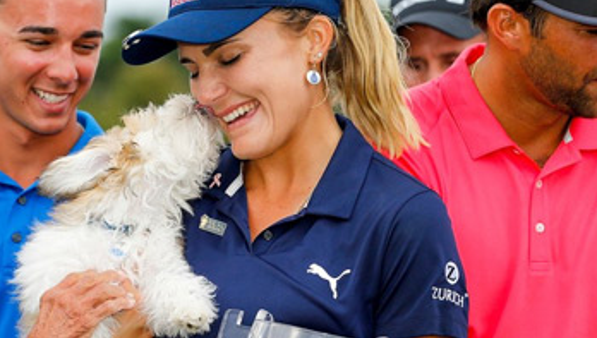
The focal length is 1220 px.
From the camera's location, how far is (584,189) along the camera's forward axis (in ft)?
11.6

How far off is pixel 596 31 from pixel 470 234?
0.68 metres

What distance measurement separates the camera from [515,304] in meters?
3.40

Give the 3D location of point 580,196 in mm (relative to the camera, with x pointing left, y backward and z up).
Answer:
(-800, -3521, -79)

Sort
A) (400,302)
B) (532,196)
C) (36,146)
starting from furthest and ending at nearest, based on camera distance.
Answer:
1. (36,146)
2. (532,196)
3. (400,302)

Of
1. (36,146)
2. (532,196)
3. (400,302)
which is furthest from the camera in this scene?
(36,146)

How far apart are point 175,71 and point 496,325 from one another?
70113 mm

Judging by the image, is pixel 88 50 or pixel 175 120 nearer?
pixel 175 120

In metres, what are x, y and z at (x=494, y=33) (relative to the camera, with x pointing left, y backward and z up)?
(-0.58, -3.67, 0.40)

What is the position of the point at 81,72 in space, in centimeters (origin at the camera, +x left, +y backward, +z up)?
(76, -426, 34)

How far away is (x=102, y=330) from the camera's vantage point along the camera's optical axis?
3268 millimetres

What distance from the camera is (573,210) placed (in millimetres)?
3497

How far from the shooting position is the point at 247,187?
10.9 ft

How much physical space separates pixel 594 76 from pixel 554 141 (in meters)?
0.24

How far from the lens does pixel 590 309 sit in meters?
3.43

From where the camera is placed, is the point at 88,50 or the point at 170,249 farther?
the point at 88,50

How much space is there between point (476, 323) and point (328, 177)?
623 mm

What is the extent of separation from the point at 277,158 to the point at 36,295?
2.49 ft

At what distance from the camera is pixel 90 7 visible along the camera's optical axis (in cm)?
425

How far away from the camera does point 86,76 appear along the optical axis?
4277mm

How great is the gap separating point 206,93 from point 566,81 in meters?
1.05

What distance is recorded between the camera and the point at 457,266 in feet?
9.94

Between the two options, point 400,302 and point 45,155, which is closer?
point 400,302
